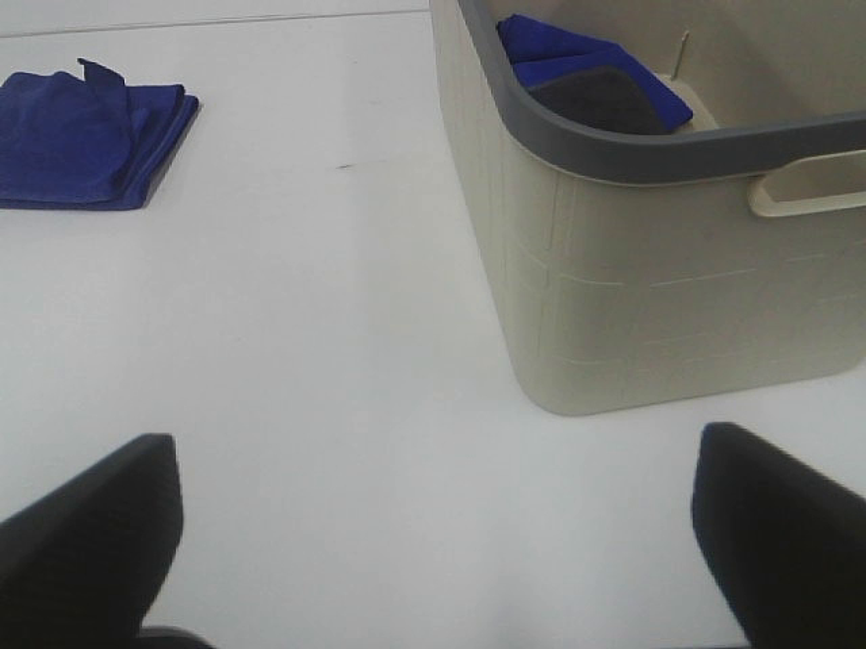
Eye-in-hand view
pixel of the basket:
(650,313)
